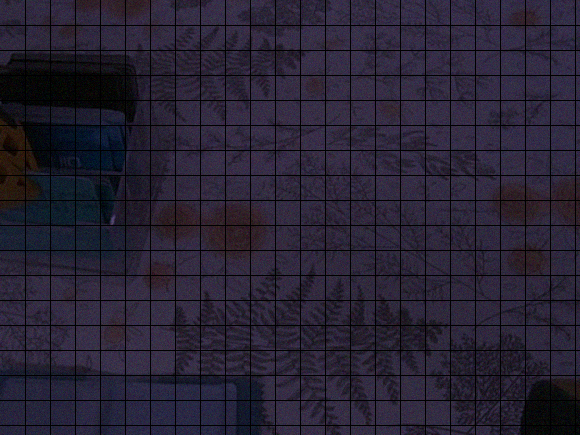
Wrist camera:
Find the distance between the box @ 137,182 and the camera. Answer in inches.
Estimated at 13.4 inches.
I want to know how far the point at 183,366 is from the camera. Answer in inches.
It's roughly 12.5 inches from the lens.
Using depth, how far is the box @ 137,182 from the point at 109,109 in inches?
About 2.0 inches, straight-line.
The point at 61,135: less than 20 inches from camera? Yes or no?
Yes
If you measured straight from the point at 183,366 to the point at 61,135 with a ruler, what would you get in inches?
Looks like 6.2 inches.
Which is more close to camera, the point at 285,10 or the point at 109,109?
The point at 109,109 is closer.
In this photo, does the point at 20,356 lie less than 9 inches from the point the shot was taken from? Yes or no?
No
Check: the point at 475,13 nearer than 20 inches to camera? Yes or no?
Yes
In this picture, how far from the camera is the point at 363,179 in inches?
14.6 inches.
